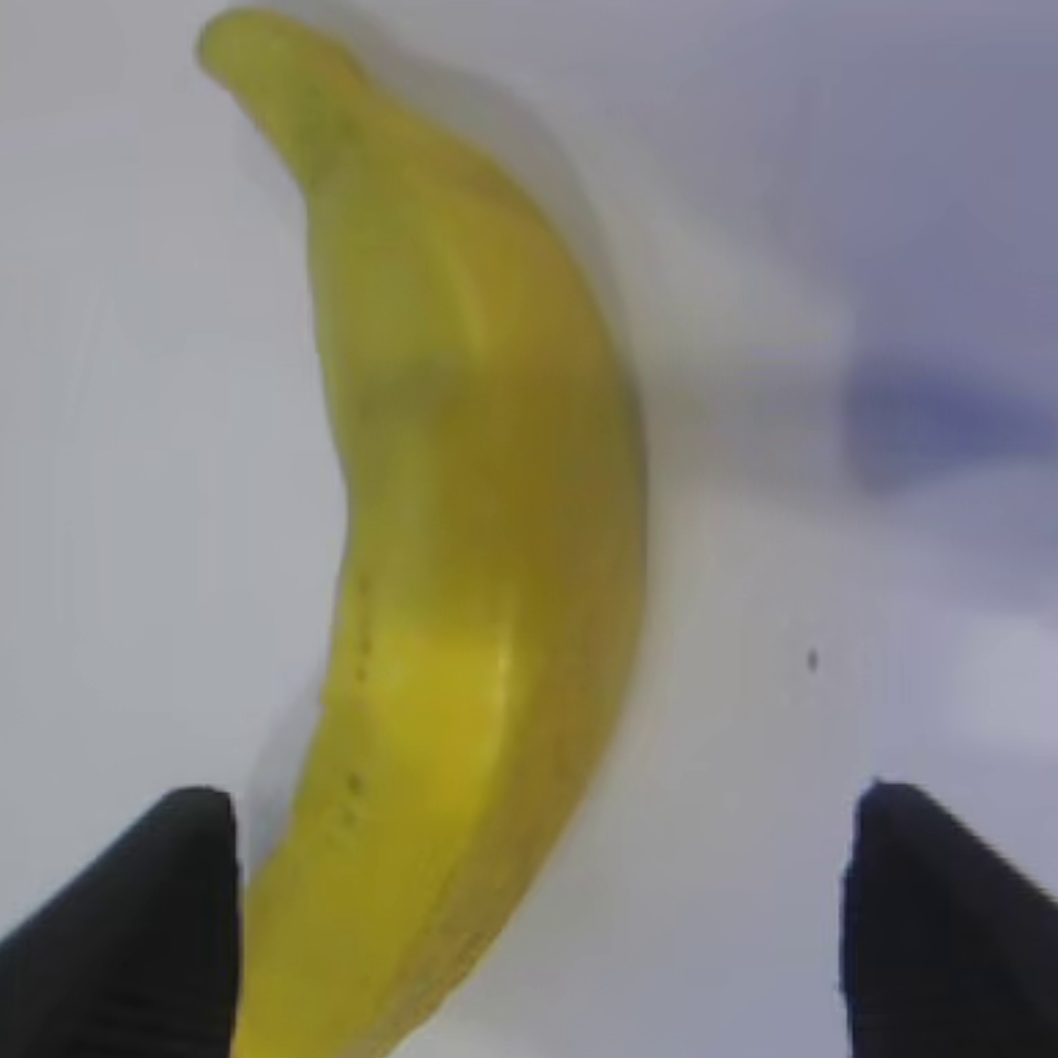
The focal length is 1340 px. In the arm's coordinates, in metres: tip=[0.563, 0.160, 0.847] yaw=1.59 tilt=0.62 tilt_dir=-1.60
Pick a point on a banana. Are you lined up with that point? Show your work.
Banana: at (445, 604)
Spot straight below the gripper: (839, 634)
Gap right in the image: about -0.033 m
Gap up in the image: about 0.010 m
Image right, in the arm's axes = (cos(yaw), sin(yaw)) = (cos(1.59), sin(1.59)) = (-0.019, 1.000)
Image up, in the arm's axes = (-sin(yaw), cos(yaw)) = (-1.000, -0.019)
Move = gap right * image right + gap up * image up = -0.033 * (-0.019, 1.000) + 0.010 * (-1.000, -0.019) = (-0.009, -0.033) m
New position = tip + move = (0.563, 0.160) + (-0.009, -0.033) = (0.554, 0.127) m
Distance to move = sqrt((-0.009)^2 + (-0.033)^2) = 0.034 m
Lined up (within 0.02 m)? 0.034 >= 0.02, so no
